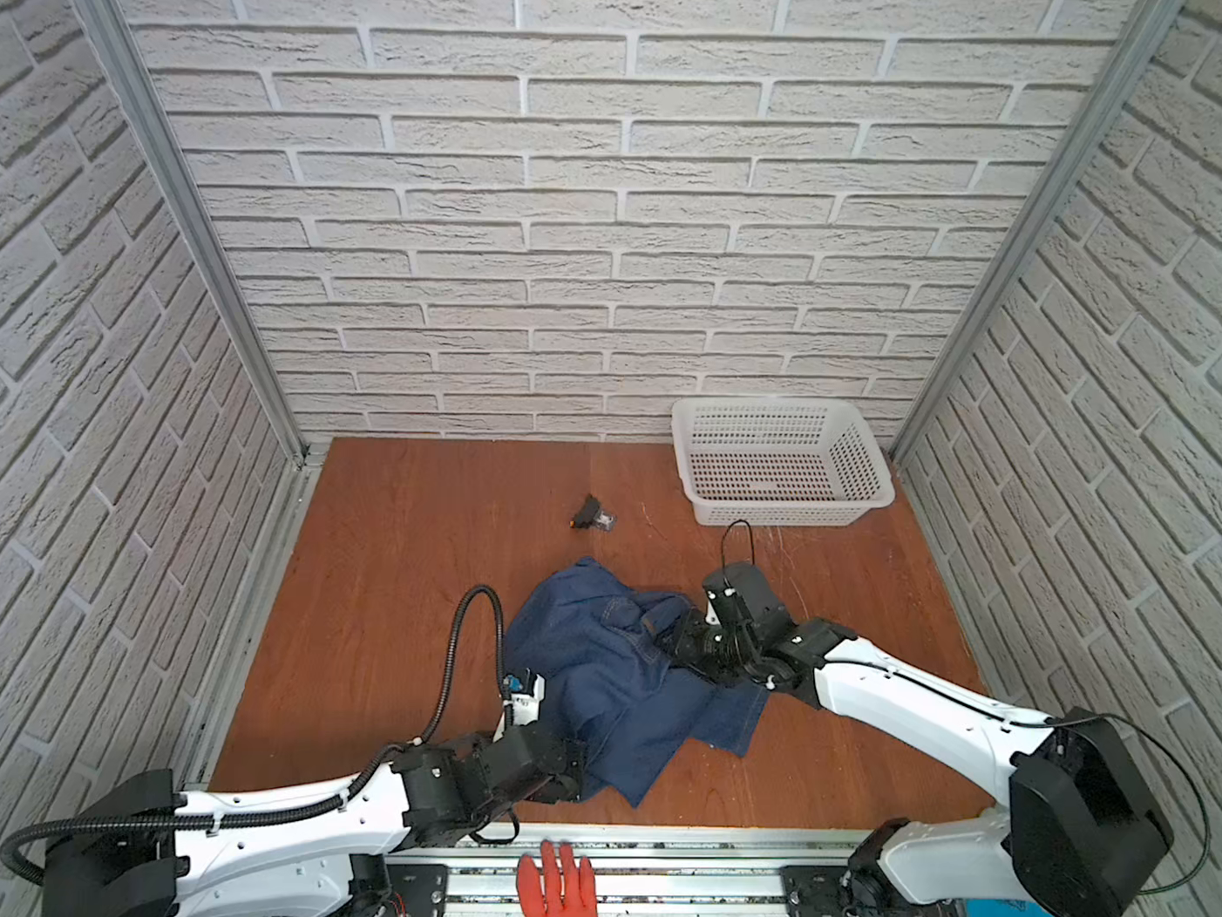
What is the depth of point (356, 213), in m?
0.927
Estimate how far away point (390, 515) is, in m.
1.146
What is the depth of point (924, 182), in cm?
89.7
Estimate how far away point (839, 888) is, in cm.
76.0
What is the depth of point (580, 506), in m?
1.148
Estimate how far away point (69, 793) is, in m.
0.702
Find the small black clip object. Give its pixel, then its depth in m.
(589, 515), 1.119 m
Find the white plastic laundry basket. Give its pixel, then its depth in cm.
(807, 463), 123.3 cm
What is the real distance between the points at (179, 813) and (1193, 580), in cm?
99.2
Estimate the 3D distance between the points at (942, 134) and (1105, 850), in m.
0.859
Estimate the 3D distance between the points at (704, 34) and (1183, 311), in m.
0.628
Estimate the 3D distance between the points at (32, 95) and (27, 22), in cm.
7.4
